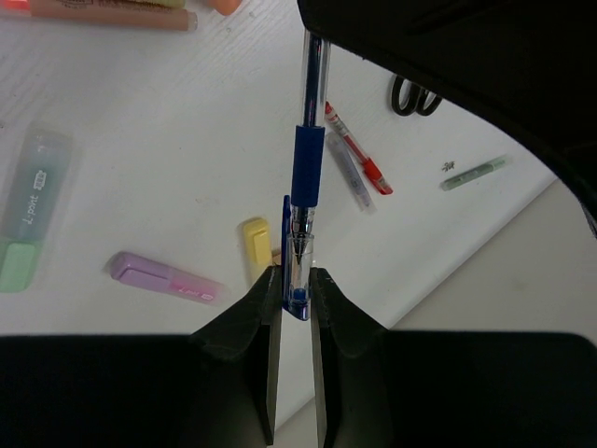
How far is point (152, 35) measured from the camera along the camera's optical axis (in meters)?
0.21

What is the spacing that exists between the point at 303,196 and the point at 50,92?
0.543 ft

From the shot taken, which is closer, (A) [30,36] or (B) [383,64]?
(B) [383,64]

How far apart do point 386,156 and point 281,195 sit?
12.0 cm

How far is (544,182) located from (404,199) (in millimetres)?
336

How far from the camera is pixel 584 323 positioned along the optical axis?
1.690 ft

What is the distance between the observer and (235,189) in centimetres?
30.3

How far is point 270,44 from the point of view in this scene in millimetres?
246

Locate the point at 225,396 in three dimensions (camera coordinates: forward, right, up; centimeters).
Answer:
(5.2, -1.0, -2.5)

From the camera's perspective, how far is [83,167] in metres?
0.23

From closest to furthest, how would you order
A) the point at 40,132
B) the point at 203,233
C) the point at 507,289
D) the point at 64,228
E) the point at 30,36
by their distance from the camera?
the point at 30,36 → the point at 40,132 → the point at 64,228 → the point at 203,233 → the point at 507,289

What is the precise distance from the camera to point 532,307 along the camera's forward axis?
0.56m

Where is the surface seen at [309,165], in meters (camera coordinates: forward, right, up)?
(0.131, 0.005, 0.020)

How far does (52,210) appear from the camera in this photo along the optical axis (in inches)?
9.38

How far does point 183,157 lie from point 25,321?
17.6 centimetres

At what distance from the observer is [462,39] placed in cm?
8.9

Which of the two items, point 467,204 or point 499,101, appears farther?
point 467,204

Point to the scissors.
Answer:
(415, 93)
